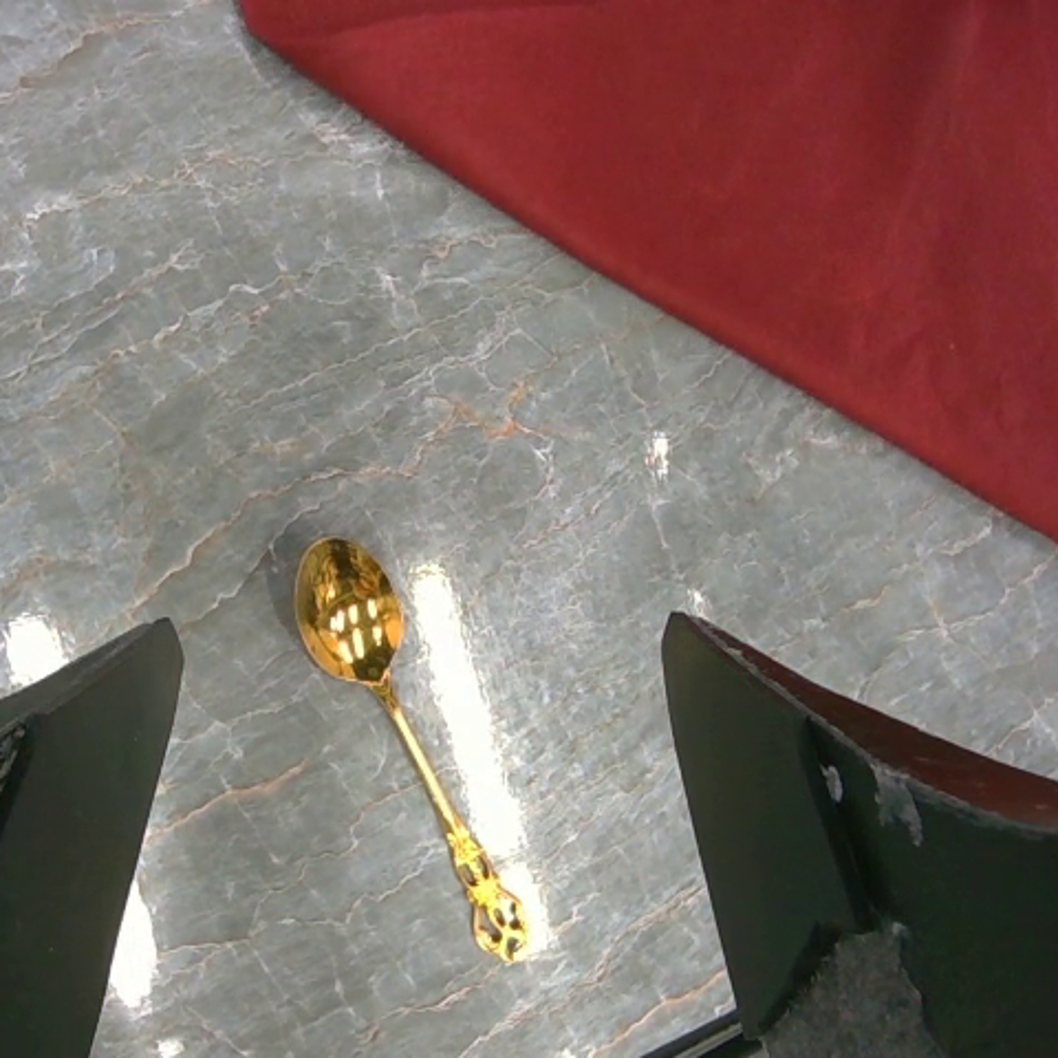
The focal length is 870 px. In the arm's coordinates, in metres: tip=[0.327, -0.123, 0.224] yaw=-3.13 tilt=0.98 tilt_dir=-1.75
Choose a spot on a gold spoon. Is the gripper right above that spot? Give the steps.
Gold spoon: at (344, 600)
Going straight down, the gripper lands at: (283, 615)
Error right in the image ~ 0.019 m
Error up in the image ~ 0.006 m
Image right, in the arm's axes = (cos(yaw), sin(yaw)) = (cos(-3.13), sin(-3.13)) = (-1.000, -0.012)
Image up, in the arm's axes = (-sin(yaw), cos(yaw)) = (0.012, -1.000)
Move = error right * image right + error up * image up = 0.019 * (-1.000, -0.012) + 0.006 * (0.012, -1.000) = (-0.019, -0.006) m
Target = tip + move = (0.327, -0.123) + (-0.019, -0.006) = (0.308, -0.129) m
Distance to move = sqrt((-0.019)**2 + (-0.006)**2) = 0.01992 m
Lined up (within 0.02 m)? 0.01992 < 0.02, so yes
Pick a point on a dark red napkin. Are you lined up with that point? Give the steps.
Dark red napkin: at (865, 188)
Going straight down, the gripper lands at: (283, 615)
Error right in the image ~ 0.295 m
Error up in the image ~ 0.217 m
Image right, in the arm's axes = (cos(yaw), sin(yaw)) = (cos(-3.13), sin(-3.13)) = (-1.000, -0.012)
Image up, in the arm's axes = (-sin(yaw), cos(yaw)) = (0.012, -1.000)
Move = error right * image right + error up * image up = 0.295 * (-1.000, -0.012) + 0.217 * (0.012, -1.000) = (-0.292, -0.221) m
Target = tip + move = (0.327, -0.123) + (-0.292, -0.221) = (0.035, -0.344) m
Distance to move = sqrt((-0.292)**2 + (-0.221)**2) = 0.366 m
Lined up (within 0.02 m)? 0.366 >= 0.02, so no
